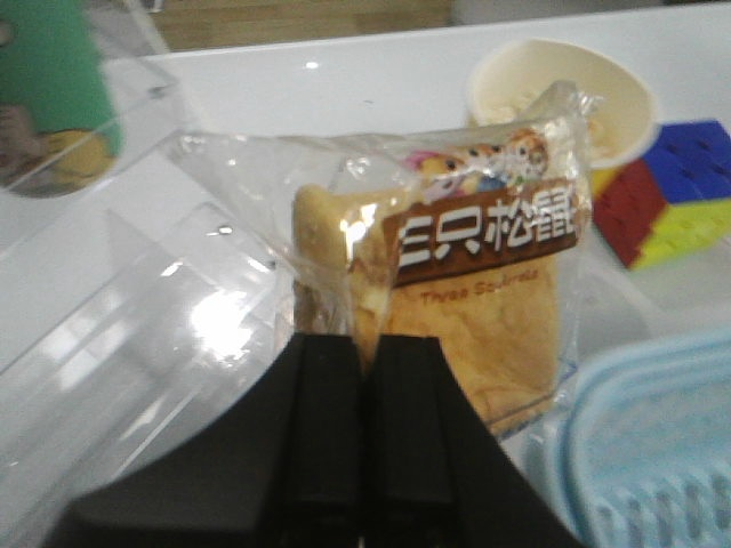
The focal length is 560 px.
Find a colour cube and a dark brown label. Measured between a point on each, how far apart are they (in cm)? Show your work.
Colour cube: at (664, 208), depth: about 43.5 cm
Dark brown label: at (481, 231), depth: about 12.8 cm
Difference in the image plane: about 20.5 cm
Depth difference = 43.5 - 12.8 = 30.7 cm
Distance = sqrt(difference in the image plane^2 + depth difference^2) = sqrt(20.5^2 + 30.7^2) = 36.9 cm
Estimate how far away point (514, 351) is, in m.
0.15
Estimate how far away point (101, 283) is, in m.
0.47
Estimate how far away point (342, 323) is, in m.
0.12
